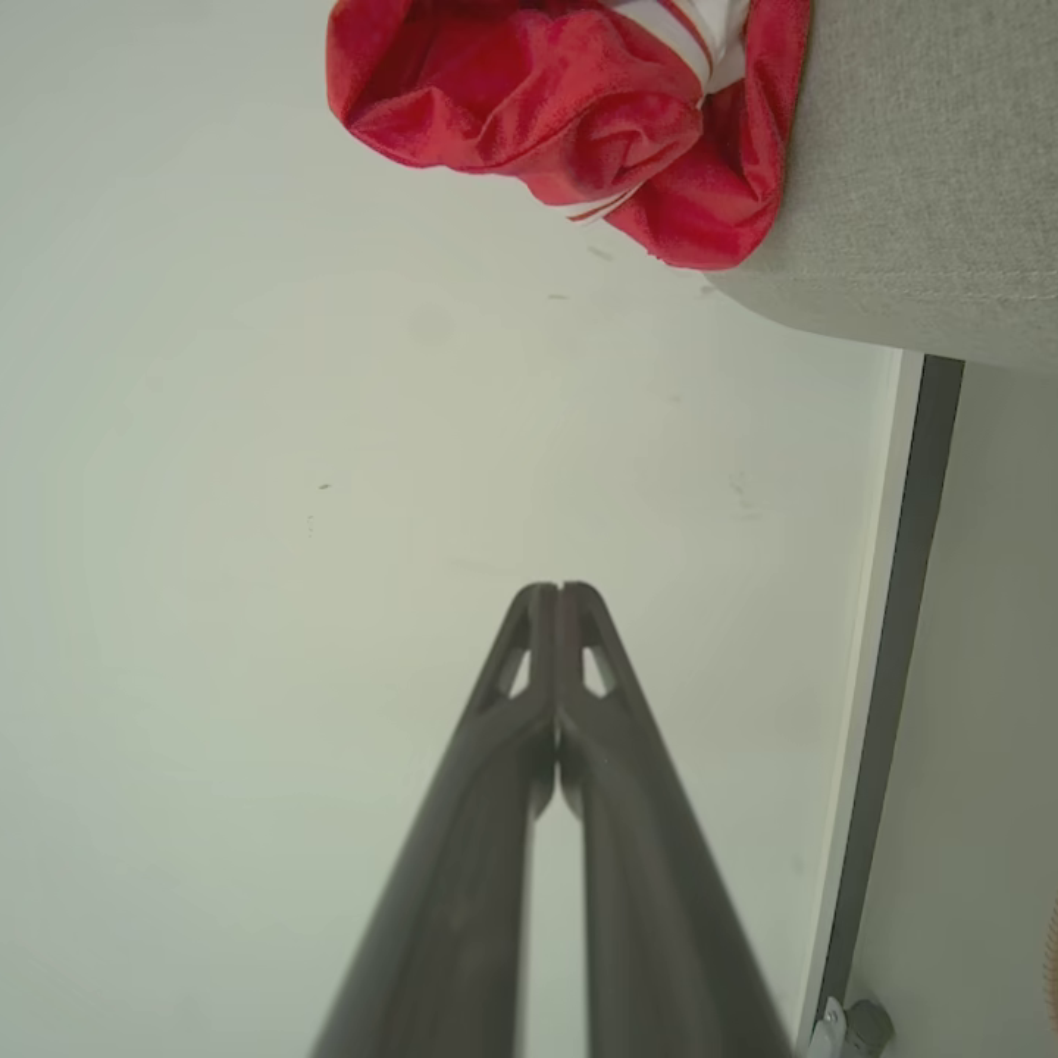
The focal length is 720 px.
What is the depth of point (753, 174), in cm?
25.4
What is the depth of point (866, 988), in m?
0.94
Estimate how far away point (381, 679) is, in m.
0.72
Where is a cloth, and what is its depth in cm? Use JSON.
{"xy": [550, 93], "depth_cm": 20.3}
